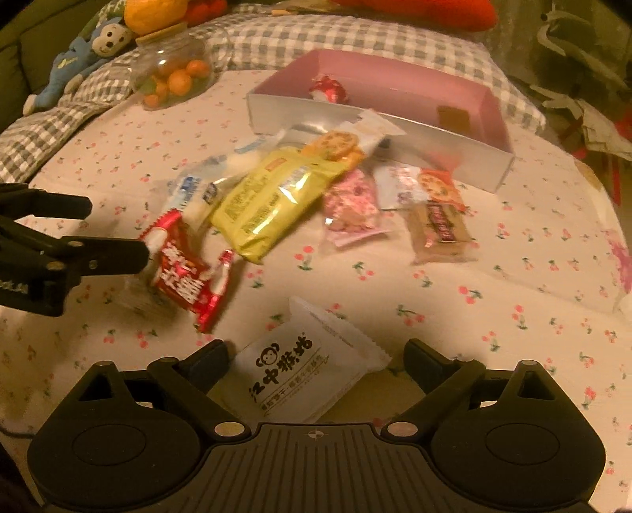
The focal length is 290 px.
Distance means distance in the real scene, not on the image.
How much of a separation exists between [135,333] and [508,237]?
288 mm

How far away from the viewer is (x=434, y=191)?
21.7cm

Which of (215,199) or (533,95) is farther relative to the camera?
(533,95)

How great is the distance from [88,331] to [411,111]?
398 millimetres

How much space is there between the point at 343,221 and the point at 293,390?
10.7 cm

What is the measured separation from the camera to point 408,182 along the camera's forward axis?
0.221m

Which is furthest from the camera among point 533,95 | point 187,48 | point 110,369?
point 533,95

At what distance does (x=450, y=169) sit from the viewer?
23.5 centimetres

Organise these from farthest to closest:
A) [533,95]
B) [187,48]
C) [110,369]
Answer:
[533,95], [187,48], [110,369]

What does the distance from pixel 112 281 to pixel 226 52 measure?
0.425 m

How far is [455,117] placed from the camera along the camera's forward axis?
29.0 cm

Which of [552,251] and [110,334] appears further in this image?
[552,251]

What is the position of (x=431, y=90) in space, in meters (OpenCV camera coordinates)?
(0.162, -0.256, 0.337)

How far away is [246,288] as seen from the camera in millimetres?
181

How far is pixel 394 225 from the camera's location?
209 millimetres

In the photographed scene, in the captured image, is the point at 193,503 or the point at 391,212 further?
the point at 391,212

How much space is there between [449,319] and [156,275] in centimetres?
18.0

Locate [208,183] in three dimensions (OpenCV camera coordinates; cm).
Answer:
(-7.9, -6.5, 19.8)

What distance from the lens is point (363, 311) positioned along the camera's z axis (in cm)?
17.2

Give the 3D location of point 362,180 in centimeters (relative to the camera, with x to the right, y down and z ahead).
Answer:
(3.2, -6.5, 19.9)

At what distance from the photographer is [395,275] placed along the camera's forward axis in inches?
7.31

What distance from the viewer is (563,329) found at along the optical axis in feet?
0.522

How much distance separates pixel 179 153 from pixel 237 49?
0.871 feet
